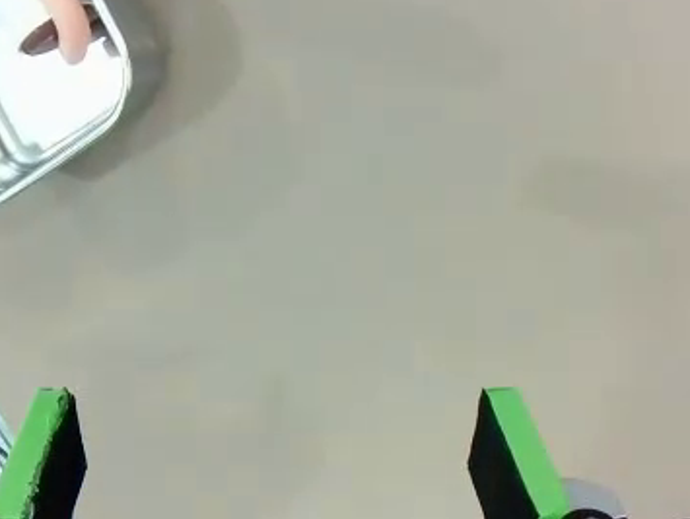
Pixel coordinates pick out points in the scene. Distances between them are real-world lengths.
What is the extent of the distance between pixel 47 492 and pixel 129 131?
26.4 cm

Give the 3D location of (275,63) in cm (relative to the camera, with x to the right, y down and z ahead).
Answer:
(-3.2, -9.1, 31.9)

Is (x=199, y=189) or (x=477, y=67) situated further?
(x=199, y=189)

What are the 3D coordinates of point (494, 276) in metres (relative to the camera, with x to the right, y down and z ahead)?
(0.072, 0.009, 0.336)

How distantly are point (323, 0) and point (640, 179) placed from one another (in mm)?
168

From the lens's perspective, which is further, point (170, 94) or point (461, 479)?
point (461, 479)

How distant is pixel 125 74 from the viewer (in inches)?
10.75

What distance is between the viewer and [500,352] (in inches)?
13.73

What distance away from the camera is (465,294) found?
1.121 feet

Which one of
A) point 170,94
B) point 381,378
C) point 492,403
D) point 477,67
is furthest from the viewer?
point 381,378

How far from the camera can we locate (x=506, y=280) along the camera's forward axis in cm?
33.6

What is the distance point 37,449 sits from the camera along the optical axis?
4.40 inches

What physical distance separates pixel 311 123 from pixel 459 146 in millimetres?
70

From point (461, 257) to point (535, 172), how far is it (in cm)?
5.4

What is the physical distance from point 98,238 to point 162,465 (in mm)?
147

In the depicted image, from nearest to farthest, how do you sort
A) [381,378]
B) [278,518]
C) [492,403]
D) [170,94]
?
[492,403] → [170,94] → [381,378] → [278,518]

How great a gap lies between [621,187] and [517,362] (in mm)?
101

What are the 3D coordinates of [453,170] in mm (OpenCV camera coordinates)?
(51, -41, 322)

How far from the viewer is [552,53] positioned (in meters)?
0.30

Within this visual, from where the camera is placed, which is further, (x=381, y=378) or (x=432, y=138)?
(x=381, y=378)

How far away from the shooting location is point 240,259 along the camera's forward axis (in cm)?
35.5

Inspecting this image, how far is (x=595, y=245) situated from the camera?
0.32 m

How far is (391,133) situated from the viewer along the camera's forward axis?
1.055 feet
